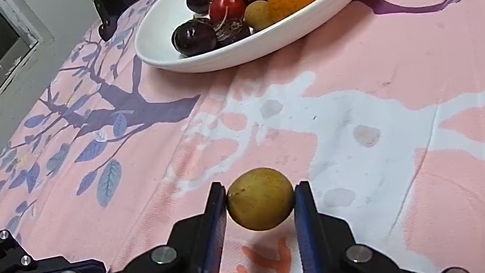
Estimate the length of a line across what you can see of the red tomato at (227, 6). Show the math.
Actual span ~ 3.0 cm
Edges: (209, 11), (244, 3)
Span in pixels = sqrt((244 - 209)**2 + (11 - 3)**2) = 36 px
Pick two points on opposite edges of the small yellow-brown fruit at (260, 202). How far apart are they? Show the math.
Actual span ~ 2.4 cm
Edges: (260, 167), (260, 230)
Span in pixels = 230 - 167 = 63 px
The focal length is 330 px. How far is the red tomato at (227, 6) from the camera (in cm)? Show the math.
Distance from the camera = focal length * actual span / span in pixels = 330 * 3.0 / 36 = 27.5 cm
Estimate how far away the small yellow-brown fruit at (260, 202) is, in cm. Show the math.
Distance from the camera = focal length * actual span / span in pixels = 330 * 2.4 / 63 = 12.6 cm
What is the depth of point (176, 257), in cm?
7.8
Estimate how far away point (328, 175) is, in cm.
15.8
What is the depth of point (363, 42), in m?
0.212
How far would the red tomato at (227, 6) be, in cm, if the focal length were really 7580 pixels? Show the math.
Distance from the camera = focal length * actual span / span in pixels = 7580 * 3.0 / 36 = 631.7 cm
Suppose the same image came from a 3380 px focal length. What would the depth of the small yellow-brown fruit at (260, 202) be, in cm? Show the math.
Distance from the camera = focal length * actual span / span in pixels = 3380 * 2.4 / 63 = 128.8 cm
